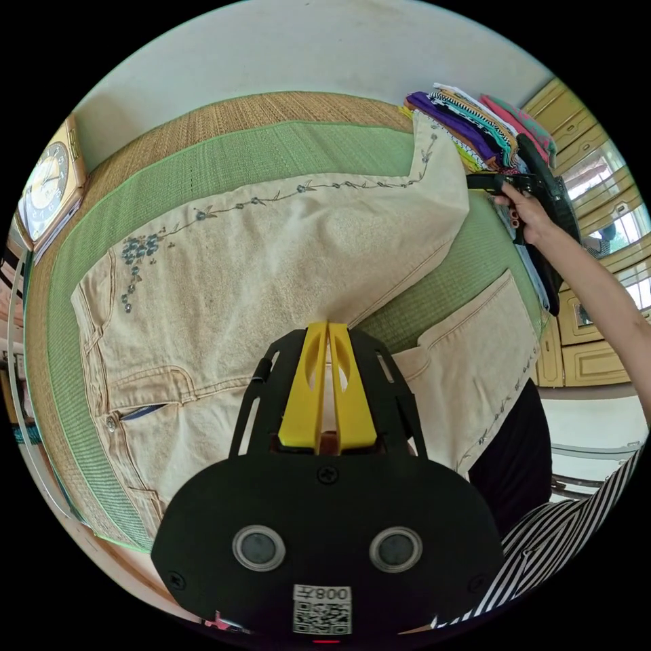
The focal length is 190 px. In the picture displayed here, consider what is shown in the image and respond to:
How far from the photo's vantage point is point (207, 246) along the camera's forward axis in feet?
0.670

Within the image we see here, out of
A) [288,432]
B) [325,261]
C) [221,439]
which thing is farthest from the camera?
[325,261]

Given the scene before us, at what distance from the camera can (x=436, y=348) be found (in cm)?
24.0

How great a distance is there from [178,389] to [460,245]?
51.8 centimetres

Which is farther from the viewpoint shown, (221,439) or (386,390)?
(221,439)

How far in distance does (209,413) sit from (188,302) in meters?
0.131

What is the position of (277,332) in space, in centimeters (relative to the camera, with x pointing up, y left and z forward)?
(0.0, 5.7, 20.3)

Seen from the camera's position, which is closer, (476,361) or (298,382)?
(298,382)

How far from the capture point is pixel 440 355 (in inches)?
9.47

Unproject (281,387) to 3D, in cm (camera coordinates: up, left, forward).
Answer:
(-2.4, 2.1, 8.0)

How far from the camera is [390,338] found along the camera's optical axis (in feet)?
0.766

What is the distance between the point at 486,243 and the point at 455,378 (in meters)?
0.356

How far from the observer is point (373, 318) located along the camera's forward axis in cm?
23.4

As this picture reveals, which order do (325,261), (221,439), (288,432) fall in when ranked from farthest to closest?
(325,261)
(221,439)
(288,432)

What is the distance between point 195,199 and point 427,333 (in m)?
0.401

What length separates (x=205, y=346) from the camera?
0.188 meters

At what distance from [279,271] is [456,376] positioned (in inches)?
11.15

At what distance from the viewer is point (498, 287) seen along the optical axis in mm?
314

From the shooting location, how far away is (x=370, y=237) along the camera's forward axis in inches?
9.96

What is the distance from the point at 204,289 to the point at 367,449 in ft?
0.759

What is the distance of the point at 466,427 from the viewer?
237 millimetres

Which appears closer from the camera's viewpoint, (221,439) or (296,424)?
(296,424)

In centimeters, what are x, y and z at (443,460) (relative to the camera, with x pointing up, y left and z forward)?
(-18.8, -16.6, 21.4)
